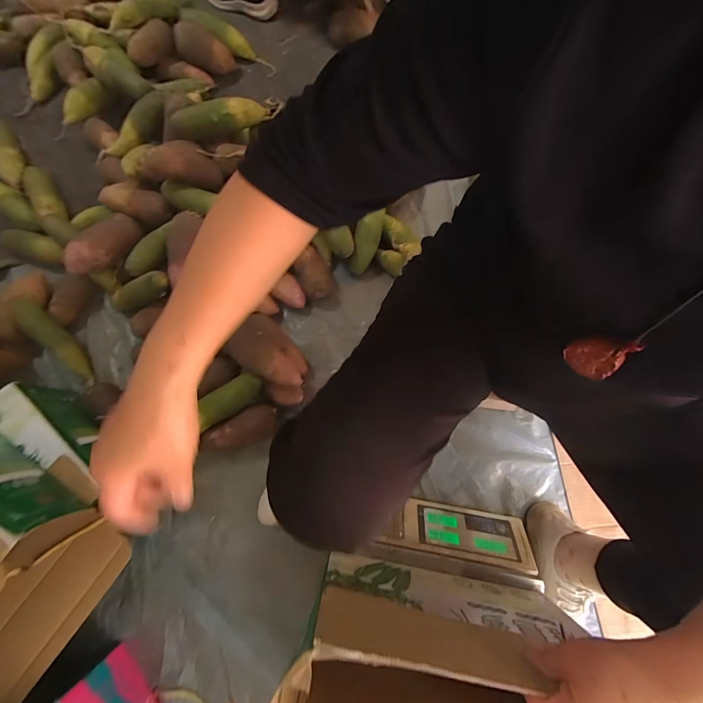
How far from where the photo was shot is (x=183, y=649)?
0.593 meters

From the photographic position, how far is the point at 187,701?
1.866 feet

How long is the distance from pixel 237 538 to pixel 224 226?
2.128ft

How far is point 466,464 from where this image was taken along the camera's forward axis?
674 millimetres

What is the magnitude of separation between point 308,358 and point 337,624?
1.613 ft

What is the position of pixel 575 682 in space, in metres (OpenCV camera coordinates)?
(0.191, 0.282, 0.278)

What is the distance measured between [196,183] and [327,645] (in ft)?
2.635

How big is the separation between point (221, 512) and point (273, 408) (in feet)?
0.762

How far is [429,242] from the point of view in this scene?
44.2 cm

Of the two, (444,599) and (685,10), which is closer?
(685,10)

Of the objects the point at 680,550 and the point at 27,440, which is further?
the point at 27,440

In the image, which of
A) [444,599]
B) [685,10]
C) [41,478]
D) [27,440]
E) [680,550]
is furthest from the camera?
[27,440]

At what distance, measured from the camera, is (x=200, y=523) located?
634mm

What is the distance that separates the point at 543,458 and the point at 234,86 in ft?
4.022

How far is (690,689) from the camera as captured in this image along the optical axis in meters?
0.237

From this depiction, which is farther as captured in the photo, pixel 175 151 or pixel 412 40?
pixel 175 151

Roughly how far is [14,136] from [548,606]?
153.2cm

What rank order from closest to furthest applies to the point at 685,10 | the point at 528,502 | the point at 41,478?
1. the point at 685,10
2. the point at 41,478
3. the point at 528,502

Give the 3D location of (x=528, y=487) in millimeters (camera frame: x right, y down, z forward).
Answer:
(361, 278, 666)

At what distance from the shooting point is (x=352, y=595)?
1.235 ft

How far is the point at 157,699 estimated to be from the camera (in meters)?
0.574

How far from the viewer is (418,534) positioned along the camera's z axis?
58.8 centimetres

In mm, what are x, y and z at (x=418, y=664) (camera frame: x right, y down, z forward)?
(60, 278, 290)
